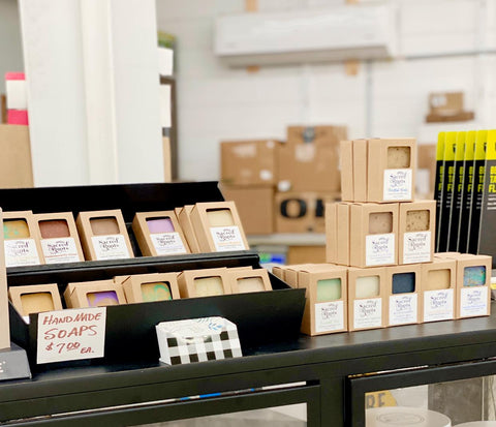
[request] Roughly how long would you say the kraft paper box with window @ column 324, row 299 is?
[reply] 10 cm.
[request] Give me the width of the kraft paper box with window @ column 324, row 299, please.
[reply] 6 cm.
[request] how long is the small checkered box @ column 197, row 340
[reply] 10 cm.
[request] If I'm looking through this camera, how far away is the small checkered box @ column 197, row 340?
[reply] 129 cm.
